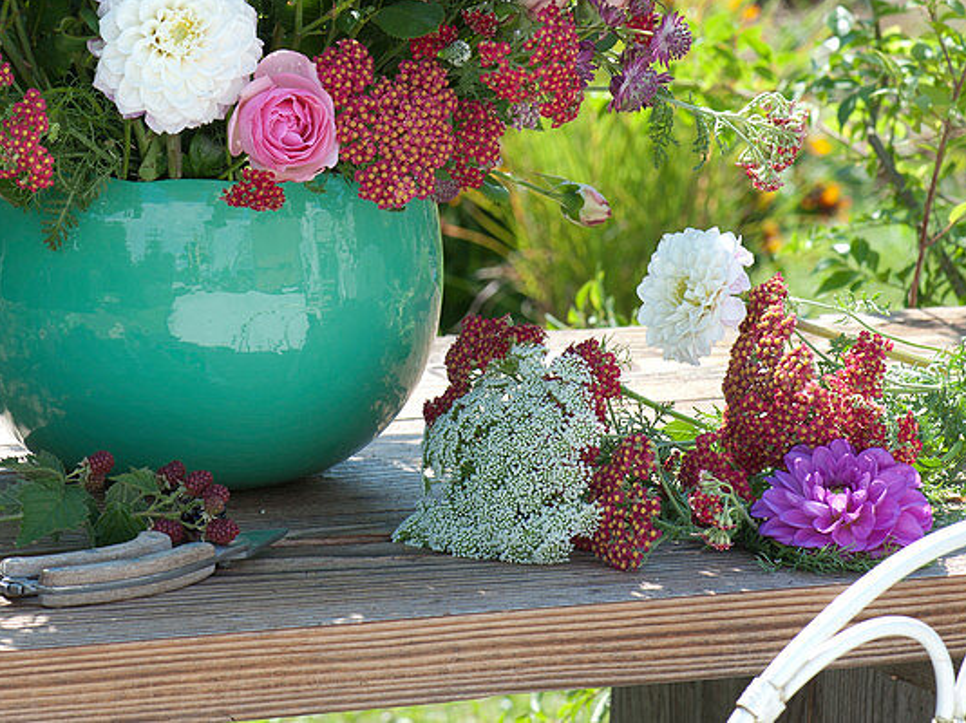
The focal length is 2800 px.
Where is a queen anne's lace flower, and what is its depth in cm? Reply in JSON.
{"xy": [512, 463], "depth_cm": 121.3}
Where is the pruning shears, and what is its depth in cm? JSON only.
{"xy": [22, 573], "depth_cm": 116.5}
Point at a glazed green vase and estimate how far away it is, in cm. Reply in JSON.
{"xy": [198, 324], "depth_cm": 123.4}
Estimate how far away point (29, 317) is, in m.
1.26
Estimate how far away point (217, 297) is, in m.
1.23
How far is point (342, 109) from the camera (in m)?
1.19
